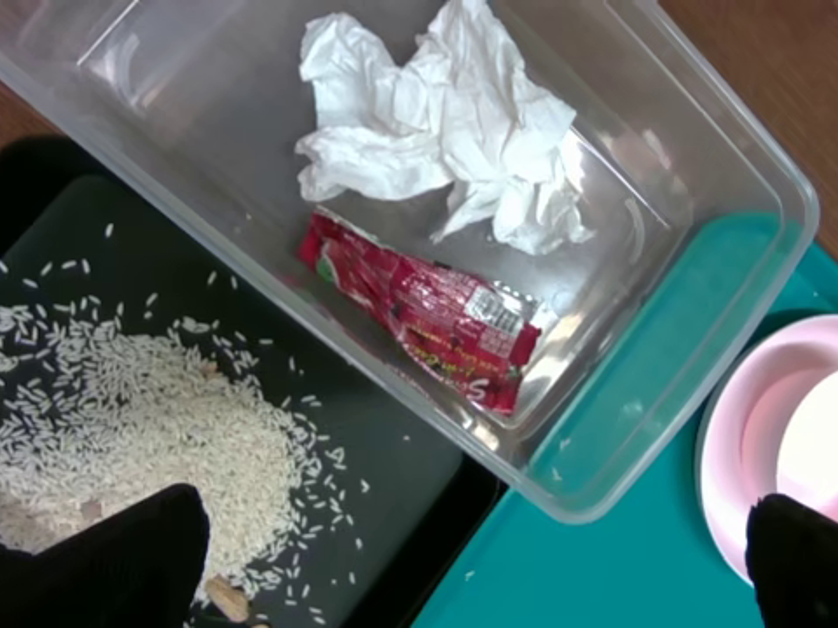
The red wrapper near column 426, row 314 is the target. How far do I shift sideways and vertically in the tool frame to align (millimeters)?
Aligning the claw with the red wrapper near column 426, row 314 in the end effector's frame takes 28 millimeters left and 58 millimeters down.
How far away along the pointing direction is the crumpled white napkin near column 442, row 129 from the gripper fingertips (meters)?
0.203 meters or so.
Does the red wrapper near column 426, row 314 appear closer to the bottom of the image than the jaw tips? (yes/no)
No.
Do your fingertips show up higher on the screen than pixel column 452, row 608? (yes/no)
Yes.
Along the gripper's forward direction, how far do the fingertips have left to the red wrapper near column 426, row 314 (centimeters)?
19.7 centimeters along the approach axis.
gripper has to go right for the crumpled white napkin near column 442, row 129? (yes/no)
no
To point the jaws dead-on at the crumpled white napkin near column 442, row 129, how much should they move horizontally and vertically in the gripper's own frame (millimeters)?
It's 18 millimeters left and 34 millimeters up in the gripper's frame.
